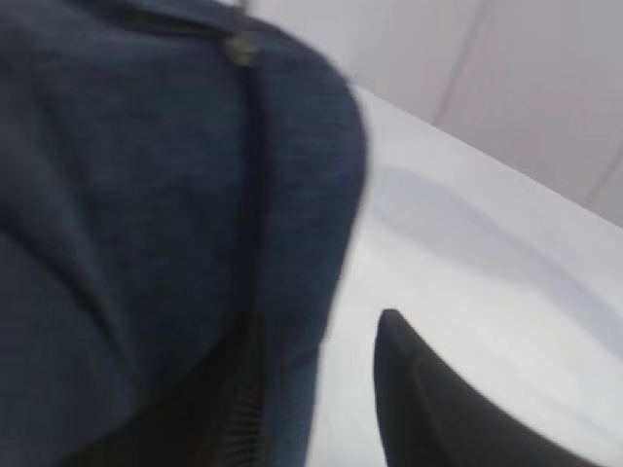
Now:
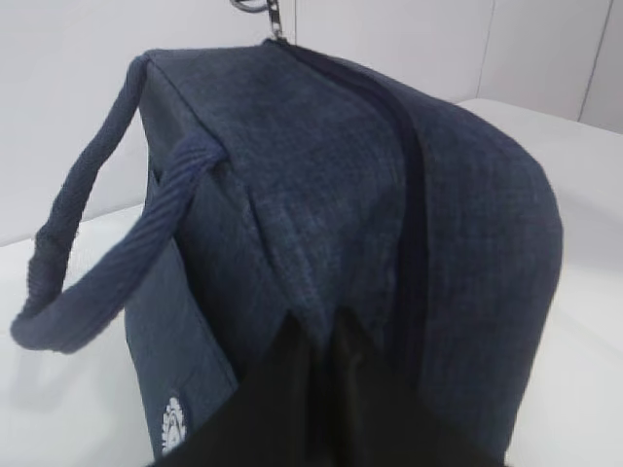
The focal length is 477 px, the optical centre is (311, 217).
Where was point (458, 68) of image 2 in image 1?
[357, 45]
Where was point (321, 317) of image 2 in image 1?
moved
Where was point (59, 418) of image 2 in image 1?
out of view
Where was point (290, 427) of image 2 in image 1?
on the gripper
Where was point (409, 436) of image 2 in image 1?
on the gripper
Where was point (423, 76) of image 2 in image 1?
[323, 44]
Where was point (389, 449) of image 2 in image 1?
on the gripper
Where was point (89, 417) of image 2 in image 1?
out of view
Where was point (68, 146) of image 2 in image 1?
out of view
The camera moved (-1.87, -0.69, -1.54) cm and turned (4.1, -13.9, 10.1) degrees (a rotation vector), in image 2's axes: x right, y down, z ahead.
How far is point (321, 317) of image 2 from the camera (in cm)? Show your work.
Match in image 1: it moved, so can't triangulate
Depth by eye ≈ 9.8 cm
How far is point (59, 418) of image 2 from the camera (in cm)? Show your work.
Match in image 1: out of view, so can't triangulate
Depth by eye ≈ 23.5 cm
